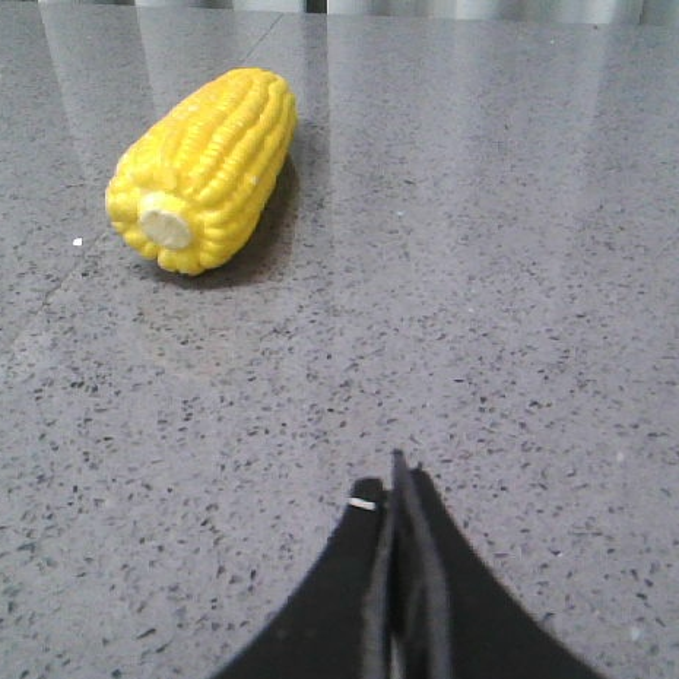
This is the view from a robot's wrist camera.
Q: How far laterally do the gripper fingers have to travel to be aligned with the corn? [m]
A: 0.069 metres to the left.
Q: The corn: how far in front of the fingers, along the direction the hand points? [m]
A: 0.146 metres.
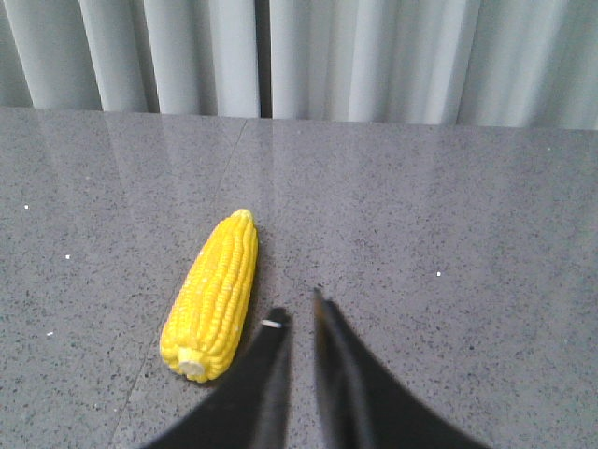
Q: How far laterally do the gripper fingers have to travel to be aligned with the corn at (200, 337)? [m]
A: 0.065 metres to the left.
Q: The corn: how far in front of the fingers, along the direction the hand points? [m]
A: 0.150 metres.
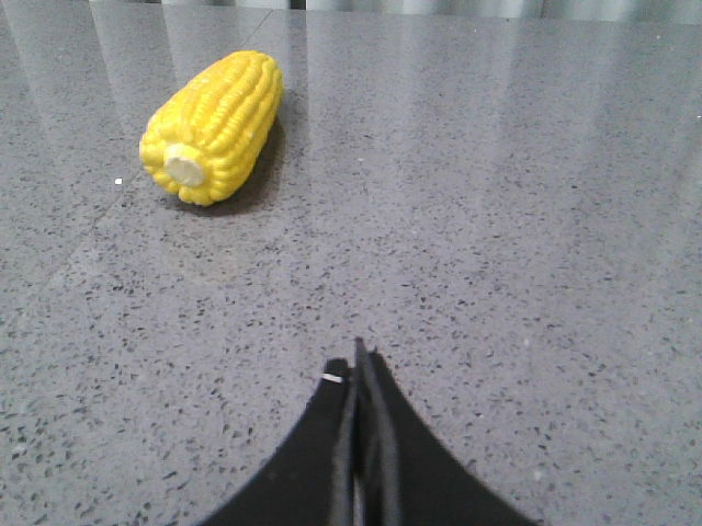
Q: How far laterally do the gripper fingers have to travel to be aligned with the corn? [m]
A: 0.069 metres to the left.
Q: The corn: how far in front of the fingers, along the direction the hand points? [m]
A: 0.145 metres.
